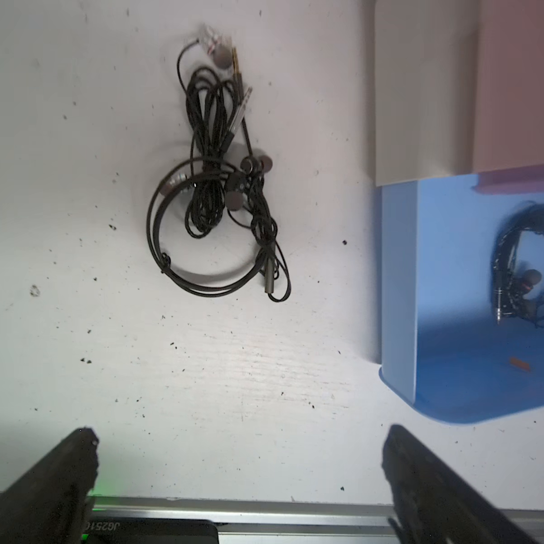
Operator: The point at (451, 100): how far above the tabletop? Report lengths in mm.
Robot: 75
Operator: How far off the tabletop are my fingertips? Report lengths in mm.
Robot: 125
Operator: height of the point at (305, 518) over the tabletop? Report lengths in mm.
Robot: 0
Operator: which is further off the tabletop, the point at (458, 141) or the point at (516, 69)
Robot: point at (516, 69)
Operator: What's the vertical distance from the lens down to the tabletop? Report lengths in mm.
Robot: 210
